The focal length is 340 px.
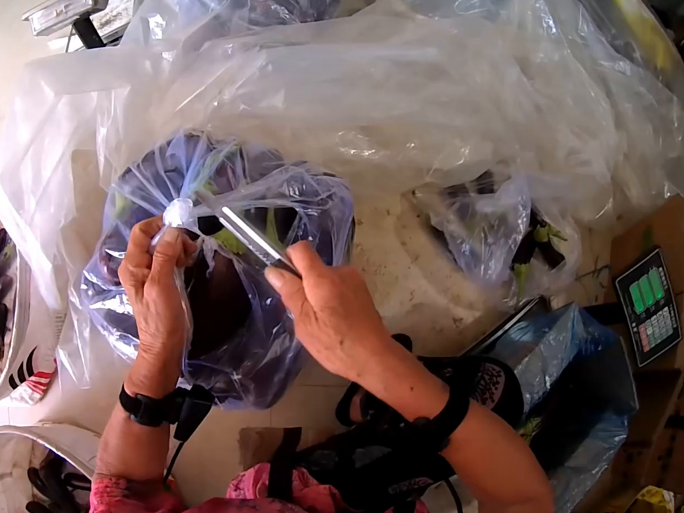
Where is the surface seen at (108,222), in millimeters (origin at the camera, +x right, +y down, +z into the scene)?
(-342, -51, 417)

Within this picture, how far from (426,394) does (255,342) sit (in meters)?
0.21

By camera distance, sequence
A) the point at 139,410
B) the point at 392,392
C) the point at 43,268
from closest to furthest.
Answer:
the point at 392,392
the point at 139,410
the point at 43,268

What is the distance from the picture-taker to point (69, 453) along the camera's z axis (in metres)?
0.39

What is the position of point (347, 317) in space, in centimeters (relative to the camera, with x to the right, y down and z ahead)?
(0.5, 4.4, 24.5)

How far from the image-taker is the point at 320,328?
244 millimetres

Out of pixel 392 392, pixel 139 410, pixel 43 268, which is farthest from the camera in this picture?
pixel 43 268

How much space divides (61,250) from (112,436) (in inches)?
15.20

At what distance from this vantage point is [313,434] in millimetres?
574

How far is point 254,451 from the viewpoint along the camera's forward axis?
51.9cm

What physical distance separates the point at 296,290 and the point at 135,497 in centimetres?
27.3

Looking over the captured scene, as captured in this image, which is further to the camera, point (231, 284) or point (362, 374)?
point (231, 284)

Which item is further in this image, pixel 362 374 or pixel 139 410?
pixel 139 410

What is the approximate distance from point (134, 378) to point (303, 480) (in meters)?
0.25

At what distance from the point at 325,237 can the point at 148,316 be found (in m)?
0.18

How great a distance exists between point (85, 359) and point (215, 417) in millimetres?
306

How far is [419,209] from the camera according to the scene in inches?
32.13

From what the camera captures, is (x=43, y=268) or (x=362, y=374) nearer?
(x=362, y=374)

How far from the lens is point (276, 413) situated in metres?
0.69

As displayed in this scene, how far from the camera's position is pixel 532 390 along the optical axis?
1.459 ft

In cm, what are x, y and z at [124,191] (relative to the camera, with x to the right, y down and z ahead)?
(-30.4, -9.4, 40.4)

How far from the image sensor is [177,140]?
38.6cm

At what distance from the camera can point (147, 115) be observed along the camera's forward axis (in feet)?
1.57
